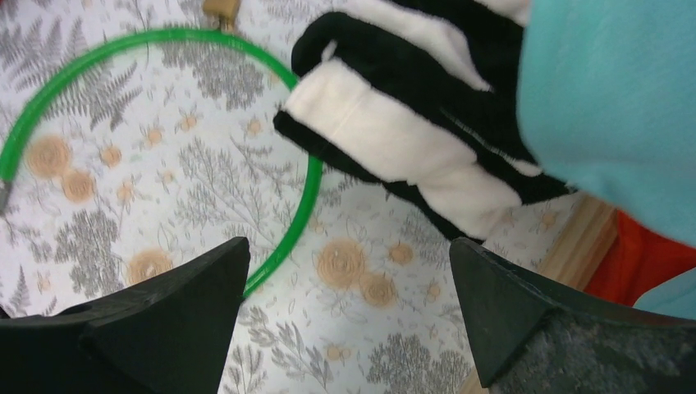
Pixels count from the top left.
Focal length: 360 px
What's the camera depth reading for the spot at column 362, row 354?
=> The depth is 31.5 centimetres.
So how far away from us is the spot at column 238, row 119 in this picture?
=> Looks like 33.8 centimetres.
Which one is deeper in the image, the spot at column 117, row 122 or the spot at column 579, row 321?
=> That's the spot at column 117, row 122.
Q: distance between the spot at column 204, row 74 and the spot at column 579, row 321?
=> 36.4 centimetres or so.
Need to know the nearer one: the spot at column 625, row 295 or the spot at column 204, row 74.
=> The closer one is the spot at column 625, row 295.
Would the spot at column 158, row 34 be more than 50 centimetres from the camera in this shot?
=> no
